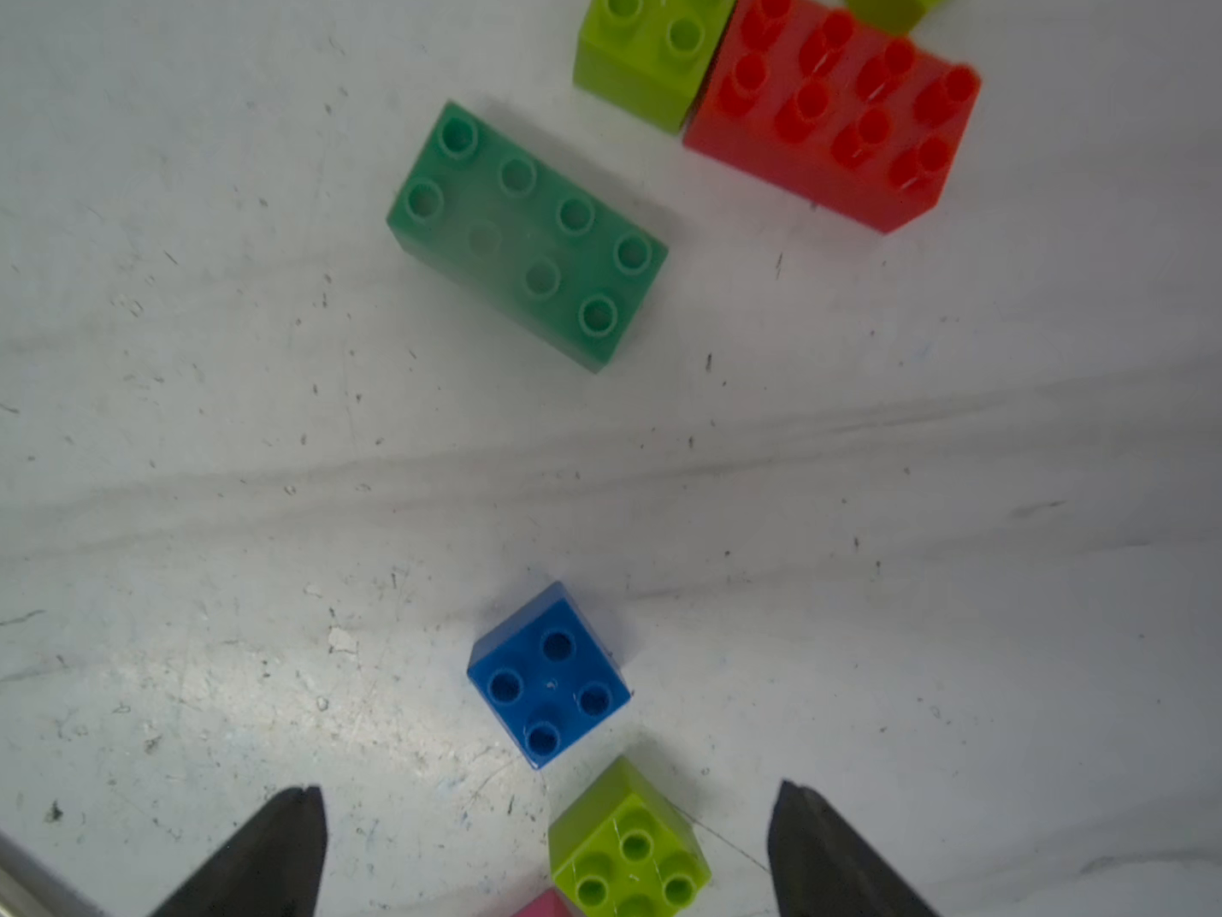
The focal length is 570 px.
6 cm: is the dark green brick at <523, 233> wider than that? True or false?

False

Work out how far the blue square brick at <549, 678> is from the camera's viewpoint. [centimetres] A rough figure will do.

Roughly 15 cm from the viewpoint.

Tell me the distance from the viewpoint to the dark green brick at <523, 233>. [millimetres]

Its depth is about 141 mm.

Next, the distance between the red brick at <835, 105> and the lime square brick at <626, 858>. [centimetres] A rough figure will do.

Straight line: 19 cm.

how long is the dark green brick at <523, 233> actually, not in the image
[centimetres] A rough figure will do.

It comes to about 6 cm.

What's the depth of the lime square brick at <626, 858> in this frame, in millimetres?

About 152 mm from the camera.

